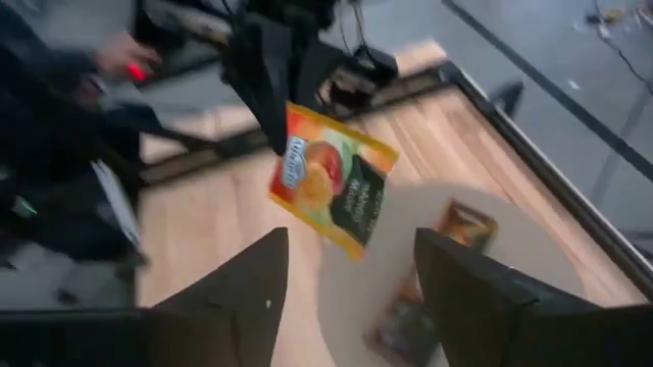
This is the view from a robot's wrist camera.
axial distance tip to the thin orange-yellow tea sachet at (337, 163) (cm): 6.9
